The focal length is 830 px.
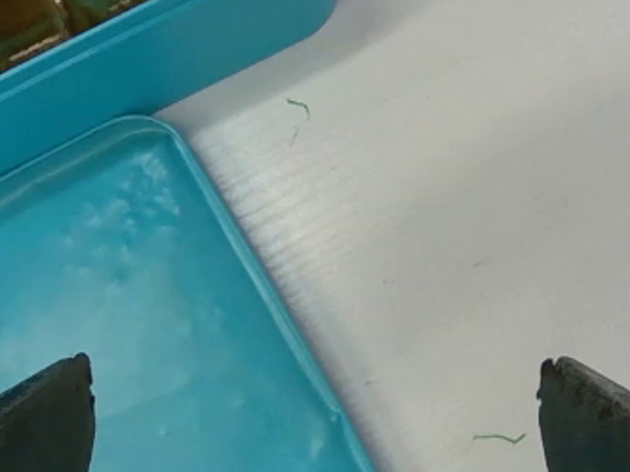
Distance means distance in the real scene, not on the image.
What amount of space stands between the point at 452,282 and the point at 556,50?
3.61 inches

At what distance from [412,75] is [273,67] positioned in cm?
5.1

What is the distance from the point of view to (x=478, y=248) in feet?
0.924

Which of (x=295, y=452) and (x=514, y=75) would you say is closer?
(x=295, y=452)

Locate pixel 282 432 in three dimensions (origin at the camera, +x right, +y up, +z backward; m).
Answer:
(-0.011, -0.066, -0.273)

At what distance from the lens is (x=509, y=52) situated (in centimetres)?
29.7

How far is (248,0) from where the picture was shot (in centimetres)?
26.9

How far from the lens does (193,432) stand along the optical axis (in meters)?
0.277

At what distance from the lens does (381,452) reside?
0.270 metres

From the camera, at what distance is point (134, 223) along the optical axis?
0.297 metres

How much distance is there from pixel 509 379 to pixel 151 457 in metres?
0.124

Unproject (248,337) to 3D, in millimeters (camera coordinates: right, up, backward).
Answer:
(-23, -35, -282)

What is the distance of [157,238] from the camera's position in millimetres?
295

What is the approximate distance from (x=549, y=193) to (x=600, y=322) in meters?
0.047

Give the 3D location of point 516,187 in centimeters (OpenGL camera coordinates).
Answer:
(7.0, 1.6, -28.5)

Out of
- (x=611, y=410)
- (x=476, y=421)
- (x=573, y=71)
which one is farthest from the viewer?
(x=573, y=71)

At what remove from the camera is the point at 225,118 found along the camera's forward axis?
30.5cm

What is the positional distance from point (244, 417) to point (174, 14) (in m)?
0.132

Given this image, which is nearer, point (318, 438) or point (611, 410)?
point (611, 410)

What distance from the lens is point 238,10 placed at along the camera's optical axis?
0.271 meters

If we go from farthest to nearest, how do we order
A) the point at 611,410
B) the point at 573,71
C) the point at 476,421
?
the point at 573,71
the point at 476,421
the point at 611,410

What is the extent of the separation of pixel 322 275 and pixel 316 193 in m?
0.030
